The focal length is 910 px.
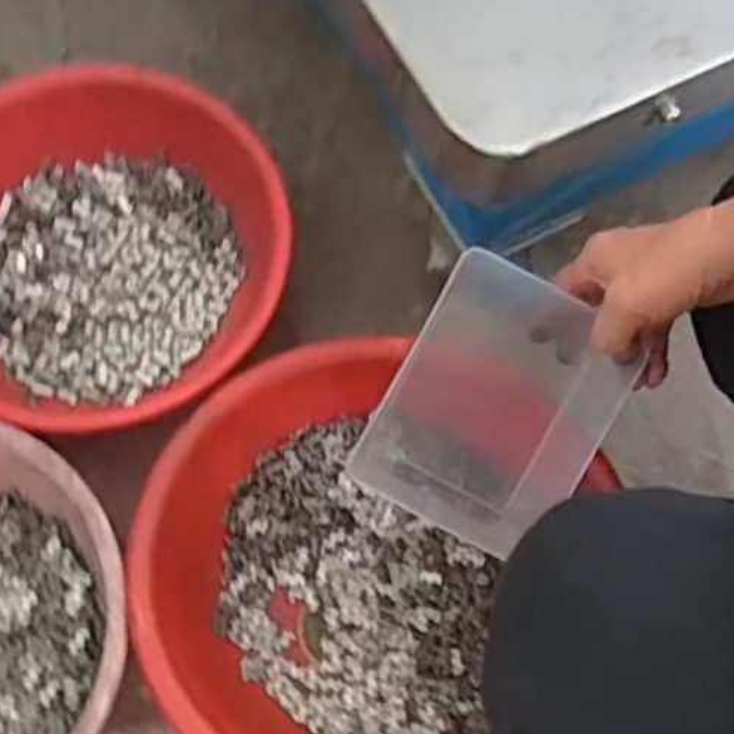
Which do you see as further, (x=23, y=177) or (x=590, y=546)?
(x=23, y=177)

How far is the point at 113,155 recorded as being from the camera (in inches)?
31.82

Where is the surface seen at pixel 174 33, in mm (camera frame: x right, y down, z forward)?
(-179, -306, 887)

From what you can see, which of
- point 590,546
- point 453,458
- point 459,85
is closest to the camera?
point 590,546

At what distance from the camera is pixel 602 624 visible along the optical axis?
34.2cm

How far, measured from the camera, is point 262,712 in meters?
0.618

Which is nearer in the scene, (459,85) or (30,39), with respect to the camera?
(459,85)

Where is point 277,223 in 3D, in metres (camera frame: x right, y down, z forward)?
(-0.069, -0.107, 0.711)

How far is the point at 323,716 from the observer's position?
2.083 feet

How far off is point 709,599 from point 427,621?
0.355m

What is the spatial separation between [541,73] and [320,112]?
347 mm

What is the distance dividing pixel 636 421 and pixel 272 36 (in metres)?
0.484

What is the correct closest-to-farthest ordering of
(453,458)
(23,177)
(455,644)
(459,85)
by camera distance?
(459,85), (455,644), (453,458), (23,177)

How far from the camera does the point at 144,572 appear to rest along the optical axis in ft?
1.903

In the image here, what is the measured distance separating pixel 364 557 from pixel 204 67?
18.56 inches

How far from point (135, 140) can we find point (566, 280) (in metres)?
0.413

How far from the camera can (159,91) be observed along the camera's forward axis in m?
0.763

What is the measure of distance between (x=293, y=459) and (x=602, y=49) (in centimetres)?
34.5

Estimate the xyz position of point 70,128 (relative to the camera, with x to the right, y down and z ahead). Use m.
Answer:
(-0.249, -0.198, 0.790)

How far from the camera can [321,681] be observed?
2.130ft

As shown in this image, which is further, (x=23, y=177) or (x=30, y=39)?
(x=30, y=39)

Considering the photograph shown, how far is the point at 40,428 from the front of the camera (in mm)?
644

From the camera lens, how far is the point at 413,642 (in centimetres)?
65.9
